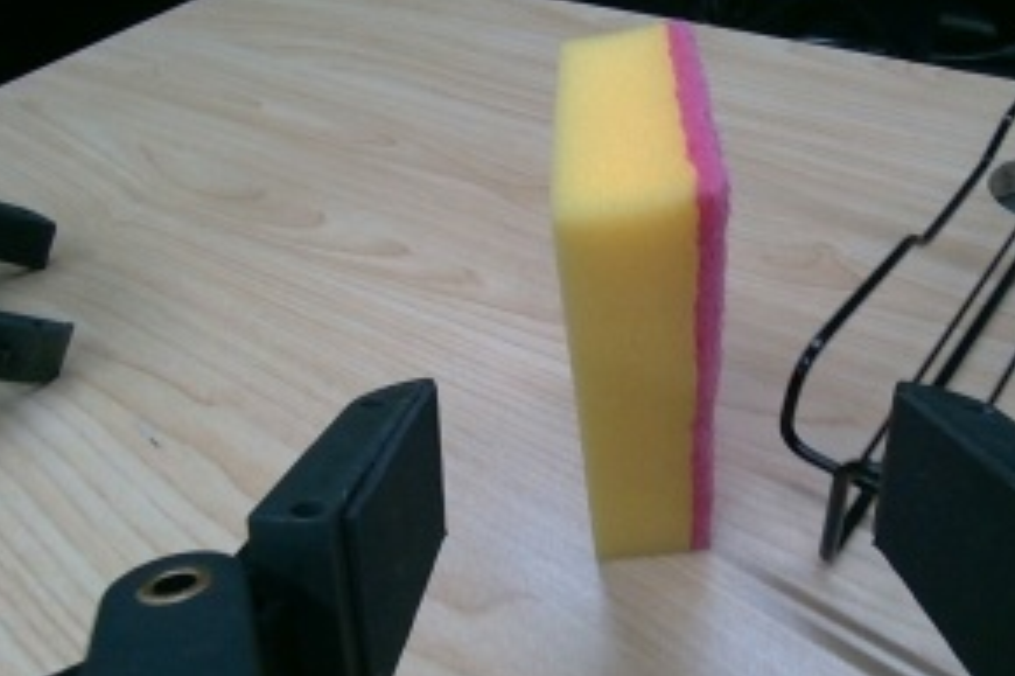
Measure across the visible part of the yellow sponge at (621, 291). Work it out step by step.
Actual size ≈ 2.9 cm
Edges: (561, 296), (722, 284)
Apparent size = √((722 - 561)² + (296 - 284)²) = 161 px
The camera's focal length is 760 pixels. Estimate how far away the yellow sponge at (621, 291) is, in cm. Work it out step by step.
Depth = focal length × actual size / apparent size = 760 × 2.9 / 161 = 13.7 cm
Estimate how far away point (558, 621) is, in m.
0.19
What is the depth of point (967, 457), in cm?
7.9
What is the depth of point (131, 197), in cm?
35.3
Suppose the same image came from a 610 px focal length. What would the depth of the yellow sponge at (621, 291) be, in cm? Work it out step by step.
Depth = focal length × actual size / apparent size = 610 × 2.9 / 161 = 11.0 cm
